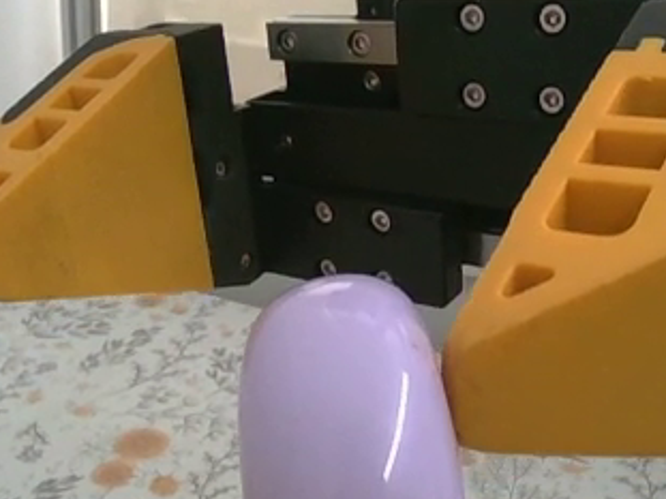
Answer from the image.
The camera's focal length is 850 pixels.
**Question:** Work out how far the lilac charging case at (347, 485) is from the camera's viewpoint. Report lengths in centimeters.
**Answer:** It's about 7.1 cm away.

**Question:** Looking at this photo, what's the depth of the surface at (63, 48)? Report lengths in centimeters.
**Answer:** I'd estimate 91.8 cm.

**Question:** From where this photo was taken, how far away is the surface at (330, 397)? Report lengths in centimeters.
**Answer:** I'd say 7.4 cm.

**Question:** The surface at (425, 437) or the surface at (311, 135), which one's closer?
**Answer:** The closer one is the surface at (425, 437).

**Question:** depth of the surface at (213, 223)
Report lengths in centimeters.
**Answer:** Around 19.5 cm.

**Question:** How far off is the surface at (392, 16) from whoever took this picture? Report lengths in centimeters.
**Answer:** That's 18.1 cm.

